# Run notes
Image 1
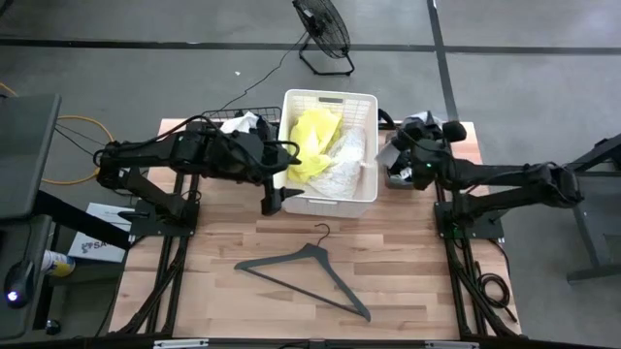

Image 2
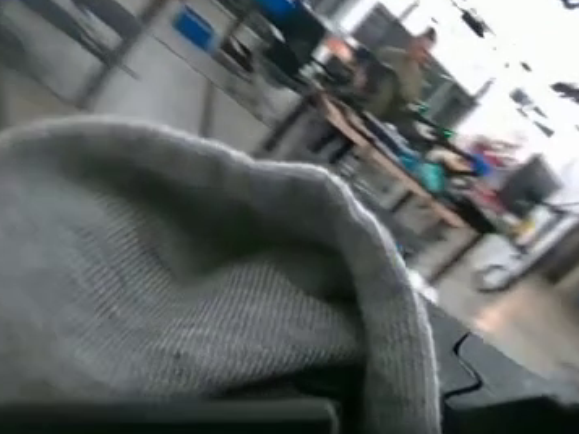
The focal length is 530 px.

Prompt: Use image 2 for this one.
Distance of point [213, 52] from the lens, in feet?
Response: 15.0

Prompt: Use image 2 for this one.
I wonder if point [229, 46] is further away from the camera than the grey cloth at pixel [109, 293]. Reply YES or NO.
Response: YES.

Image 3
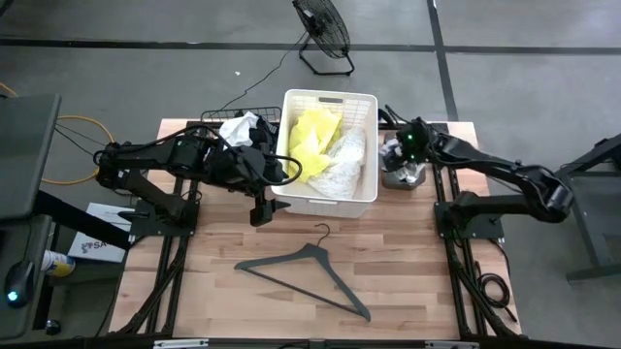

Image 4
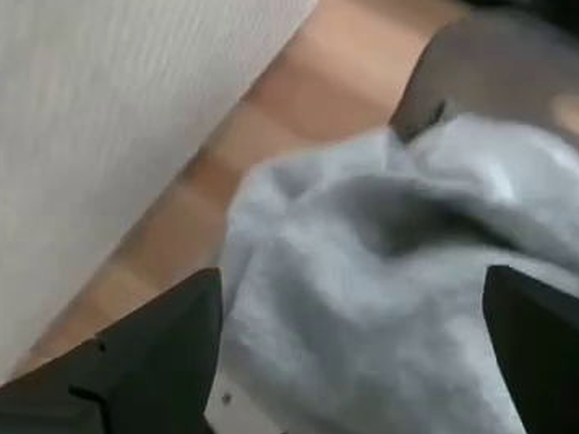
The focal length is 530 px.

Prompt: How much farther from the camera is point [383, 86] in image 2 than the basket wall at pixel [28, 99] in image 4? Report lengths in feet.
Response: 11.7

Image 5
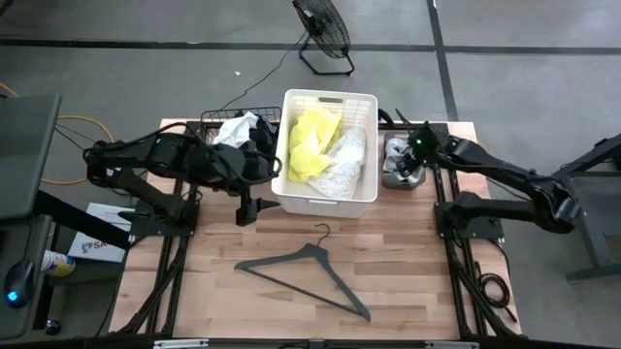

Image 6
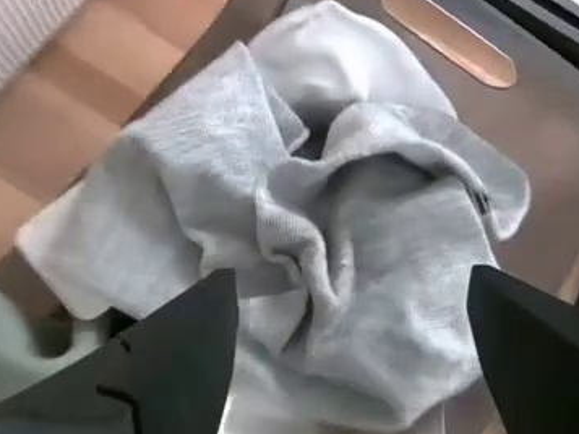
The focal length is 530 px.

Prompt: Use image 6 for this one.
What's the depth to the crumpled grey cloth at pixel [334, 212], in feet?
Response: 0.5

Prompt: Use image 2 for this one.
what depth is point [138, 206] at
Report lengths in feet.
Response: 0.3

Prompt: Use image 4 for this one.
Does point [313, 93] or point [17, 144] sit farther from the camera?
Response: point [313, 93]

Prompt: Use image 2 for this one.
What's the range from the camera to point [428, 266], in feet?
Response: 14.5

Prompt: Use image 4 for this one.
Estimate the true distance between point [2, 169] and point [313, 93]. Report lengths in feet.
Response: 0.4

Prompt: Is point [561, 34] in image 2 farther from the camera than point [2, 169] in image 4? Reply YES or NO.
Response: YES.

